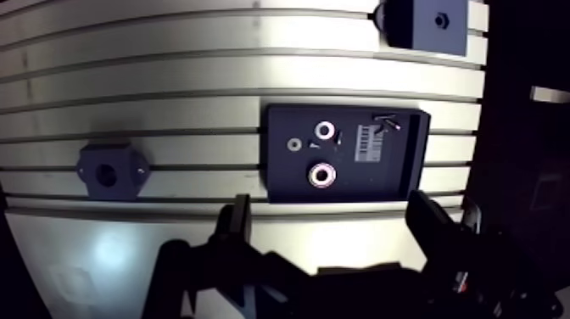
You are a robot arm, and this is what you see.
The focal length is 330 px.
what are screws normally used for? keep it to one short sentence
they're used to fasten parts together.

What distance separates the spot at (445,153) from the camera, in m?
approximately 0.434 m

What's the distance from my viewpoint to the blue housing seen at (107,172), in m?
approximately 0.417 m

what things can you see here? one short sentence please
a shallow tray with rings, screws and a label in it, two dark blocks with holes, and a slotted metal table.

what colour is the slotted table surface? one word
silver

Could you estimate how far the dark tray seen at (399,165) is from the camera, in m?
approximately 0.431 m

